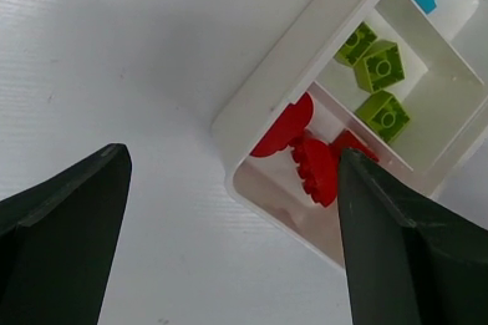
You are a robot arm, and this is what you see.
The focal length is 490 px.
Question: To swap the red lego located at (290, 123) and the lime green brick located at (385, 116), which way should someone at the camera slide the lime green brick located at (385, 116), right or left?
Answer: left

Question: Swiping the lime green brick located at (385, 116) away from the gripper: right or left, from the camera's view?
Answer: right

